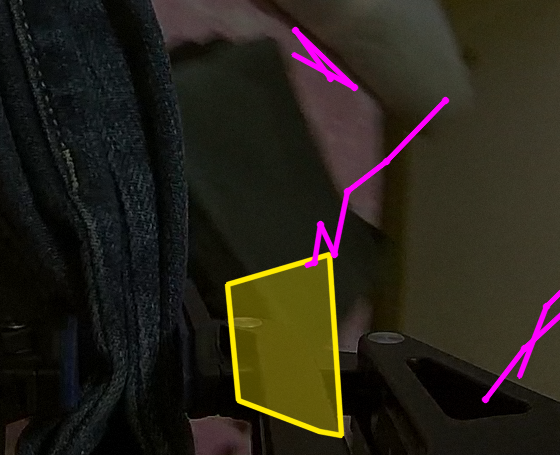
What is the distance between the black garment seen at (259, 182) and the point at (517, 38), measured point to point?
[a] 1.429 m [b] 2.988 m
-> a
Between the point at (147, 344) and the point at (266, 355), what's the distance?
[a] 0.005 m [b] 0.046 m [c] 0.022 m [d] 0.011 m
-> c
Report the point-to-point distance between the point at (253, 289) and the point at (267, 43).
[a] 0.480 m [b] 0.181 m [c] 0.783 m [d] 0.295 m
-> d
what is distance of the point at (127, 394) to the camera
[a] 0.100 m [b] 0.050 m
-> a
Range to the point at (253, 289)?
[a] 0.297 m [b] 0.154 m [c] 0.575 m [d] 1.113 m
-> c
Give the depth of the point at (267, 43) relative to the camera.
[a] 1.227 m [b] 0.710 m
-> b
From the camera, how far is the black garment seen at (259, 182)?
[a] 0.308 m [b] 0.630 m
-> b
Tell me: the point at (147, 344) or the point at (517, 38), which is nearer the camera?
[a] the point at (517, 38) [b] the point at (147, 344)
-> b
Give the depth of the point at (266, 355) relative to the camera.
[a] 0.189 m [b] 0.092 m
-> b
